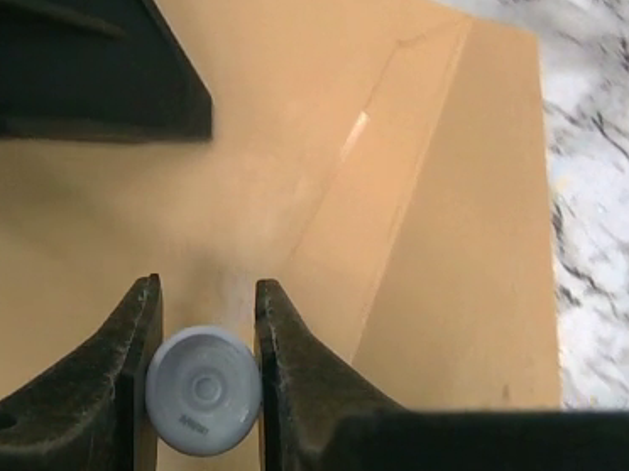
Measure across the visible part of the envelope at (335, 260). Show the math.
Real size ≈ 16.1 cm
Edge pixels: (5, 141), (556, 340)
Apparent size = sqrt((556 - 5)^2 + (340 - 141)^2) = 586 px
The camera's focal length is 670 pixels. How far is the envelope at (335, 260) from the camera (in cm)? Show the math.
Depth = focal length * real size / apparent size = 670 * 16.1 / 586 = 18.4 cm
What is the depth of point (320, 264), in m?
0.18
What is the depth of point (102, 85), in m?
0.14
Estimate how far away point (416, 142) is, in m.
0.18
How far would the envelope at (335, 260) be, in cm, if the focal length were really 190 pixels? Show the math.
Depth = focal length * real size / apparent size = 190 * 16.1 / 586 = 5.2 cm
